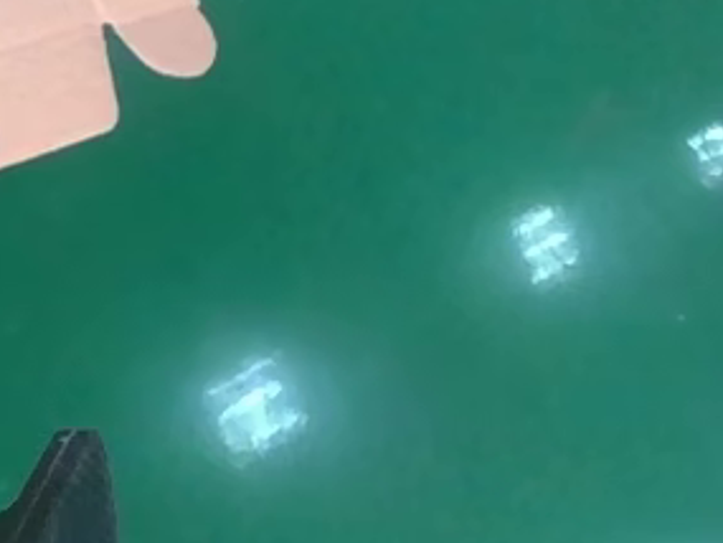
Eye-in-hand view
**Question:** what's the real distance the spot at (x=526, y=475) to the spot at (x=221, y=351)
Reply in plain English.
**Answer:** The spot at (x=221, y=351) lies at a distance from the spot at (x=526, y=475) of about 25.7 cm.

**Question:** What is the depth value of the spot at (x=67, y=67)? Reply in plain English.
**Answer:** In camera coordinates, the spot at (x=67, y=67) has a depth of 55.5 cm.

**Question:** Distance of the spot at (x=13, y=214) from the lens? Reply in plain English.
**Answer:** The distance between the camera and the spot at (x=13, y=214) comes out to 53.2 cm.

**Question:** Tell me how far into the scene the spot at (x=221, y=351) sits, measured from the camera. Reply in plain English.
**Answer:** The z-distance from the camera to the spot at (x=221, y=351) is 59.3 cm.

